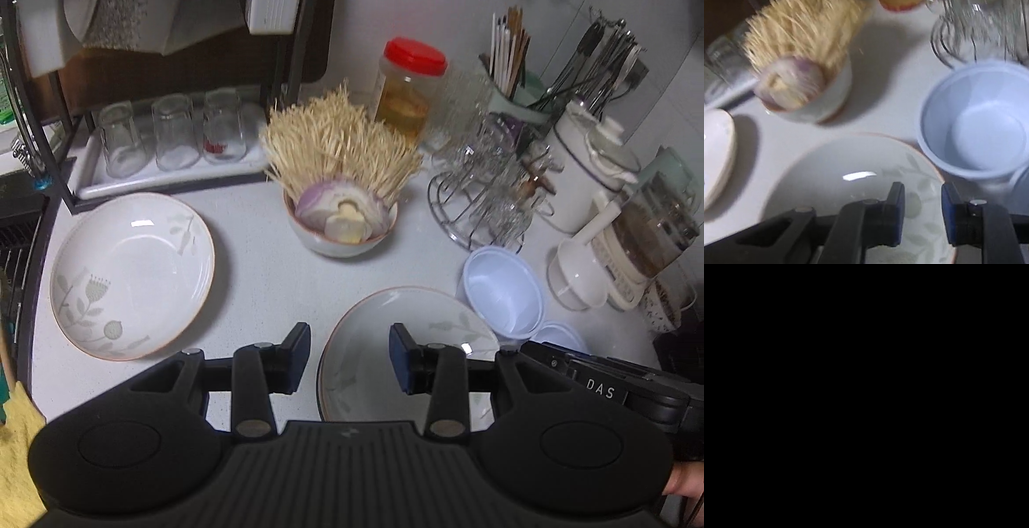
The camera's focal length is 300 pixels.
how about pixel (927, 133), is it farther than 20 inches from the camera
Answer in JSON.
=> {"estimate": false}
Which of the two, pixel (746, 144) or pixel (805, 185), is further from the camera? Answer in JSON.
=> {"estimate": "pixel (746, 144)"}
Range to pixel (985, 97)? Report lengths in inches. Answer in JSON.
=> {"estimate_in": 11.3}
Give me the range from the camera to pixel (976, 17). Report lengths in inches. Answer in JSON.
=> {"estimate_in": 9.8}
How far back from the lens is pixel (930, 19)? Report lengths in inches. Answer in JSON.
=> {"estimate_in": 15.9}
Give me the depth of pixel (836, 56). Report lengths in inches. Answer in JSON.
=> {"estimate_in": 12.4}
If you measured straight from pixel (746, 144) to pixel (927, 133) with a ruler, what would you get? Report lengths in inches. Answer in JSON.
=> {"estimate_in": 10.9}
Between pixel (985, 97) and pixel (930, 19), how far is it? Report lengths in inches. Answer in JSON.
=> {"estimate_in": 6.9}
